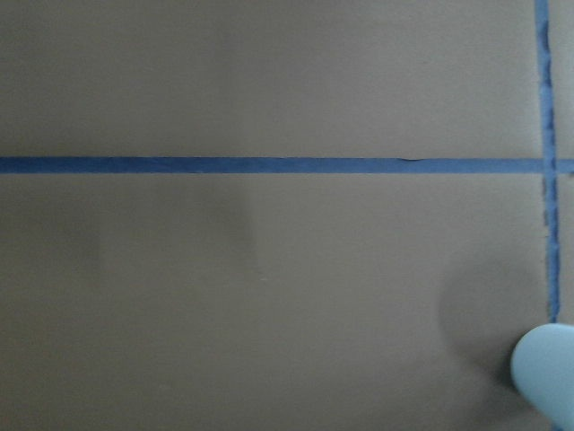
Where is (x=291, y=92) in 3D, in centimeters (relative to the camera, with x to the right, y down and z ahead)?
(0.3, -7.8, 26.1)

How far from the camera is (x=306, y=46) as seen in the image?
0.261 meters

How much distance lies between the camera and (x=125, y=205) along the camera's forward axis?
25.1cm

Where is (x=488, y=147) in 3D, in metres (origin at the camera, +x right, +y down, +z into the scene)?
(0.133, -0.046, 0.276)

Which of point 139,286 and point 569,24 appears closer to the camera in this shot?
point 139,286

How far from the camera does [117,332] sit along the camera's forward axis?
0.251m

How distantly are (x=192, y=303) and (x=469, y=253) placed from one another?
0.182 meters

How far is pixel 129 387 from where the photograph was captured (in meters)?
0.252

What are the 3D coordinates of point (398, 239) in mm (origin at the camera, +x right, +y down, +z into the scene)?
(72, 14, 271)

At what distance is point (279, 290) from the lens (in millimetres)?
262

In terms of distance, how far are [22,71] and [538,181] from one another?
333 mm

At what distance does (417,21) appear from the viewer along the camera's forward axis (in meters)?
0.268

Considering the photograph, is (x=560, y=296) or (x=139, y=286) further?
(x=560, y=296)

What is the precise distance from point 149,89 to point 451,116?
19.2 cm

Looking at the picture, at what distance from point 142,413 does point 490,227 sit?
0.251 meters

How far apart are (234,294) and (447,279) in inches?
5.49

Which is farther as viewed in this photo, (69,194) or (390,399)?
(390,399)

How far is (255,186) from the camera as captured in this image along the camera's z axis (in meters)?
0.260

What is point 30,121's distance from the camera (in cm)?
24.6

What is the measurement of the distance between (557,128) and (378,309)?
0.172 m

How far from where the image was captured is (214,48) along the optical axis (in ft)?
0.838
